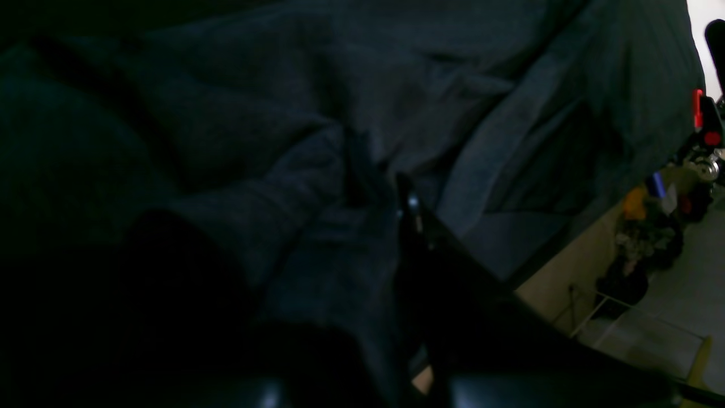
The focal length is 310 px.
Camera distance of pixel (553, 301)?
1.90 metres
